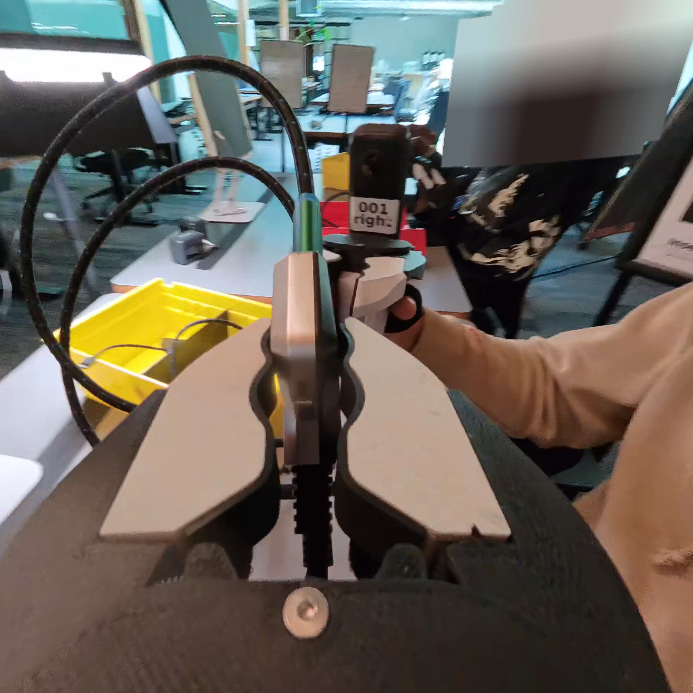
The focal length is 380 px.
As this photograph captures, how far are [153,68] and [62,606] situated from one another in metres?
0.178

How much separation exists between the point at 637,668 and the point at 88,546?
0.256ft

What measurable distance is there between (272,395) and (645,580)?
1.342 feet

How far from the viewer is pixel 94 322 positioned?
1.691 feet

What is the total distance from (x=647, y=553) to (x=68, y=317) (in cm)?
49.6

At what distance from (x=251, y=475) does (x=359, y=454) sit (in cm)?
2.2

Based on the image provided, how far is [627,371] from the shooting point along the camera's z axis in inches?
16.25

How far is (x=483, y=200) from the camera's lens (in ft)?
3.662

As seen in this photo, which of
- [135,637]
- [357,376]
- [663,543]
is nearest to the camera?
[135,637]

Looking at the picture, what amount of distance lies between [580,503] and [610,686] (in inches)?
19.83

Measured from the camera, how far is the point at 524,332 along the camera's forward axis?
7.066 feet

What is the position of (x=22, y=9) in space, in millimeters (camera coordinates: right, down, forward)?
(-3819, -3948, 4157)

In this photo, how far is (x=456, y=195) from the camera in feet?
3.710

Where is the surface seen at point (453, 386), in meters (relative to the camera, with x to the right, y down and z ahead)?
(0.116, 0.045, 0.445)

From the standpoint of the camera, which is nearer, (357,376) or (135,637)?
(135,637)

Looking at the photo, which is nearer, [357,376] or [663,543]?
[357,376]

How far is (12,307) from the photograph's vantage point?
1937 mm

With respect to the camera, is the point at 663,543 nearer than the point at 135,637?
No

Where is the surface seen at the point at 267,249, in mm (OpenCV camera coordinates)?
(-214, -253, 986)

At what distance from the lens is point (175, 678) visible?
42mm

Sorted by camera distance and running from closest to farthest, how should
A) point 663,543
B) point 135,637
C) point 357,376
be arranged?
1. point 135,637
2. point 357,376
3. point 663,543

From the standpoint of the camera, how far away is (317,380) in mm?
108

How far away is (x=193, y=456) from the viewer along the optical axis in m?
0.073
